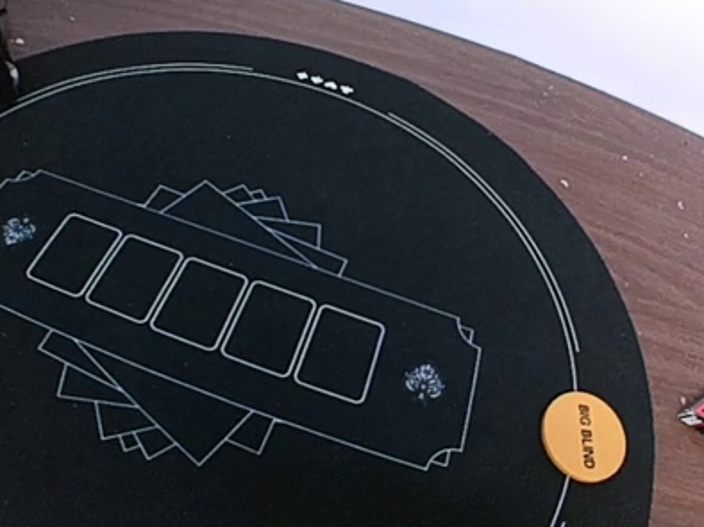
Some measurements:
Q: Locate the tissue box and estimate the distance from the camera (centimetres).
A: Tissue box not visible
